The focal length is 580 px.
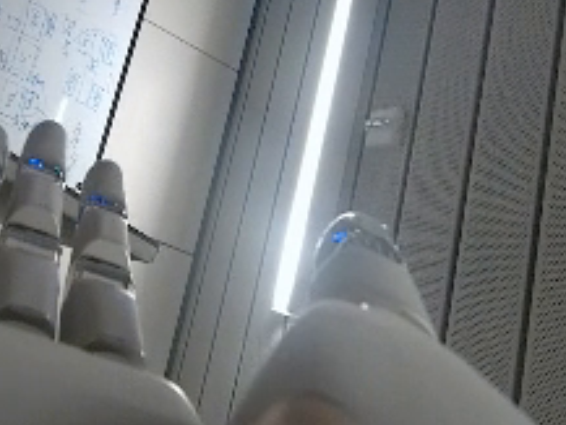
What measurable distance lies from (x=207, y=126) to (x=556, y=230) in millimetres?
1258

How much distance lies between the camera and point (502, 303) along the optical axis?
5.617 ft

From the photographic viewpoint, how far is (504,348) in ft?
5.570

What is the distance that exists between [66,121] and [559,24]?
1.368 meters

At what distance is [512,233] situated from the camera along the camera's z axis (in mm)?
1712

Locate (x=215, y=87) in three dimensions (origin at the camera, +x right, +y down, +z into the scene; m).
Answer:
(-0.293, -0.481, 2.380)

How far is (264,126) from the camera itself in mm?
2373

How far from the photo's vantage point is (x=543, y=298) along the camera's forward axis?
1.639m

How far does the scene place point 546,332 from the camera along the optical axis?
1.631 metres

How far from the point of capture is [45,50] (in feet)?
5.479

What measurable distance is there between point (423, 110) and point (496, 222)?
1.312 feet

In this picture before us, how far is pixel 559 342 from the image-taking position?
1.611 metres

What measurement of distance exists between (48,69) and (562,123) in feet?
4.609

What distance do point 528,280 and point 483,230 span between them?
16.3 centimetres

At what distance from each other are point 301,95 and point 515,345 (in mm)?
1052

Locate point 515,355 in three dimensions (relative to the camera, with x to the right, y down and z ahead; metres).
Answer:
(0.548, 0.329, 1.679)

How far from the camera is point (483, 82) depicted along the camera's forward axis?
1.832 m

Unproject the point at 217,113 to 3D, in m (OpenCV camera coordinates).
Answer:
(-0.284, -0.383, 2.397)
